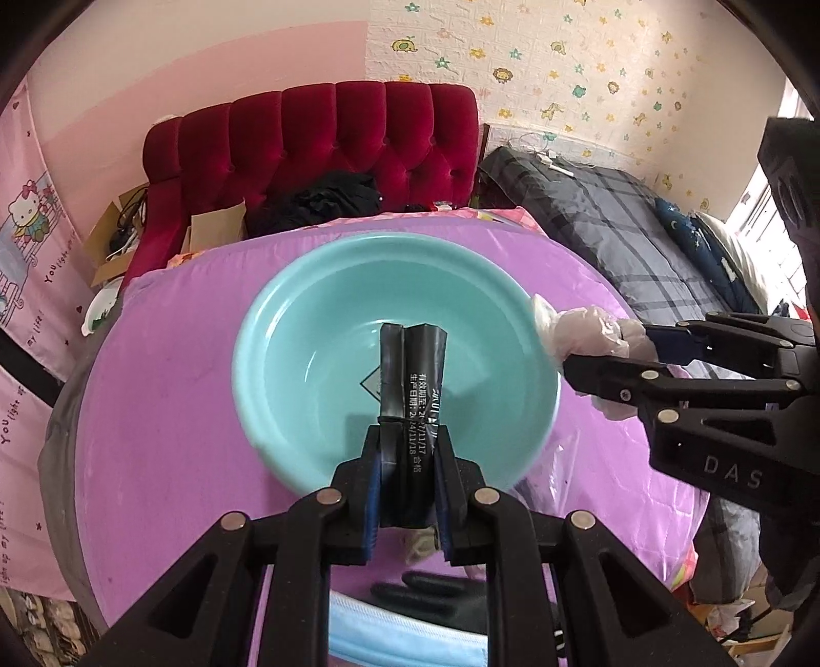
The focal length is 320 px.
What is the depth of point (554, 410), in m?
0.225
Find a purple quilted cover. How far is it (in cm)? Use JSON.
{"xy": [166, 459], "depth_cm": 25.3}
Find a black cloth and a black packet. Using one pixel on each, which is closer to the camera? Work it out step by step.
Black cloth: at (340, 193), depth ≈ 86.1 cm
Black packet: at (414, 350), depth ≈ 11.9 cm
Depths: 11.9 < 86.1
Answer: black packet
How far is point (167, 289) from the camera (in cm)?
35.9
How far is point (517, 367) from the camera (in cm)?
28.3
